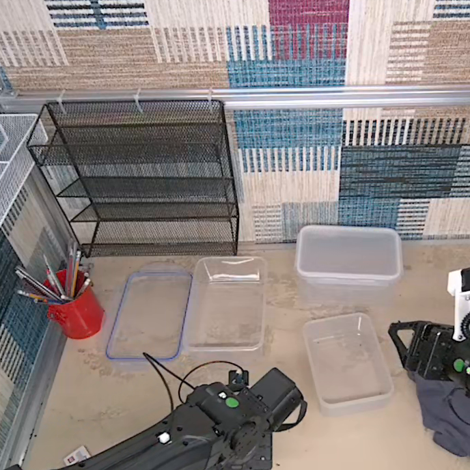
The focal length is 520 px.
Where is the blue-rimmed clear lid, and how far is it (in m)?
(151, 315), 1.114 m
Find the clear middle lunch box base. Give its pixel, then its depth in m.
(350, 370), 1.013 m
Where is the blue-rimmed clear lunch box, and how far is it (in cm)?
(226, 300), 113.4 cm
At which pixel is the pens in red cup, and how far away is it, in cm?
(76, 276), 103.2 cm
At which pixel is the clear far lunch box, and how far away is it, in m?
(338, 264), 1.051 m
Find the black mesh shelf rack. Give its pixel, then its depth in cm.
(132, 176), 111.2 cm
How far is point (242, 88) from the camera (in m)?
0.960
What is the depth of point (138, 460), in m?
0.496
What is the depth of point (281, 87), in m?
0.958
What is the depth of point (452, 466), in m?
0.894
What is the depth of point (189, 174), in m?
1.112
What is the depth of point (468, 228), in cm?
124.1
